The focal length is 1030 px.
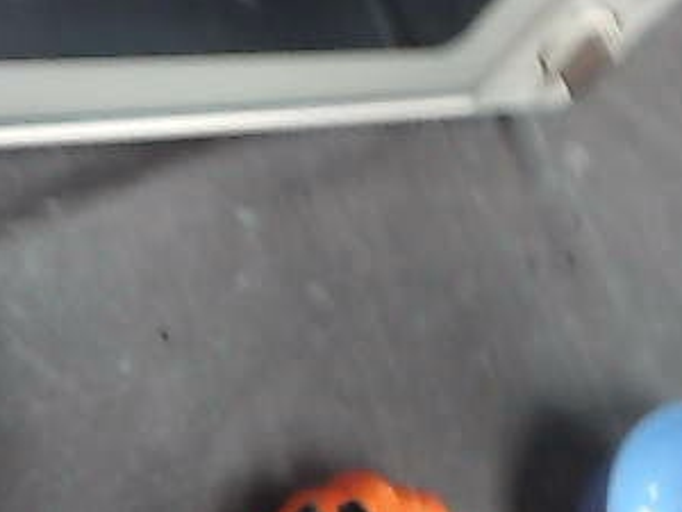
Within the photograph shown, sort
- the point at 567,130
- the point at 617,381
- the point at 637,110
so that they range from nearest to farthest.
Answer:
1. the point at 617,381
2. the point at 567,130
3. the point at 637,110

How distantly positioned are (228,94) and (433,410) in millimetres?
155

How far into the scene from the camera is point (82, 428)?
0.36 meters

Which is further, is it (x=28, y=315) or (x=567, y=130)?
(x=567, y=130)

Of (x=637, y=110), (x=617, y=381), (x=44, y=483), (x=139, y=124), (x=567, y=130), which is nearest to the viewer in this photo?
(x=44, y=483)

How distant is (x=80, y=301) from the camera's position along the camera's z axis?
38.3 centimetres

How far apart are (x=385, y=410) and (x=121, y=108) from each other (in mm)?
159

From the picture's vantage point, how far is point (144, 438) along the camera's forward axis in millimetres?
368

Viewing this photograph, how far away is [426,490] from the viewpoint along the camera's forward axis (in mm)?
412

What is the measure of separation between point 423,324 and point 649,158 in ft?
0.68

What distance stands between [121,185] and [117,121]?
33 mm

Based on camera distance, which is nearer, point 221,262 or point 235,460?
point 235,460

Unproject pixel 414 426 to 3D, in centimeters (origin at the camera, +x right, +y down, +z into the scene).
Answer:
(3.0, 7.0, 42.4)

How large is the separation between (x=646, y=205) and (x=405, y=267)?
0.563 feet

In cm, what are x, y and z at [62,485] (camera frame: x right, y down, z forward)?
(-9.4, 7.8, 34.6)

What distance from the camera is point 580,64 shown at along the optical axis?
0.47 metres

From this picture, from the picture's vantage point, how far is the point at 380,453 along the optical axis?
41.0 cm

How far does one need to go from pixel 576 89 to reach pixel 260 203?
15.6cm

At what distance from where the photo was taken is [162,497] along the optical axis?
0.36m

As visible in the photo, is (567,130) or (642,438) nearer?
(642,438)

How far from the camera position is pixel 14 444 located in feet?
1.13

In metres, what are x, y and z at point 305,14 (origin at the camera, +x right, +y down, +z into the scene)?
(-0.016, -0.112, 0.485)

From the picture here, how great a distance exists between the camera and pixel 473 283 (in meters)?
0.48
